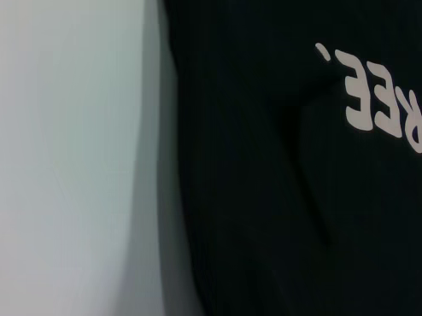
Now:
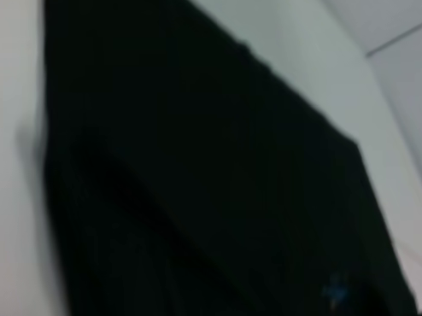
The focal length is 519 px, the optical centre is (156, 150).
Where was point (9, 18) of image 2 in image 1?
out of view
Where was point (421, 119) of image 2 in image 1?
out of view
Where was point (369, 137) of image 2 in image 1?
out of view
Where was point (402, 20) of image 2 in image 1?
out of view
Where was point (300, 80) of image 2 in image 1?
out of view
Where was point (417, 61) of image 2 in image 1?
out of view
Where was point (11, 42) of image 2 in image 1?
out of view
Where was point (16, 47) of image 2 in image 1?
out of view
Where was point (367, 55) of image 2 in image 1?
out of view
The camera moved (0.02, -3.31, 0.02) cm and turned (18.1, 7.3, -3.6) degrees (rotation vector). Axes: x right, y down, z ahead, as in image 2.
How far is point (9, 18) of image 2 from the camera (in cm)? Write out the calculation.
Match in image 1: out of view, so can't triangulate
Depth ≈ 27.5 cm
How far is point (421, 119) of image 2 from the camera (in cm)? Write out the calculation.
Match in image 1: out of view, so can't triangulate
Depth ≈ 102.7 cm
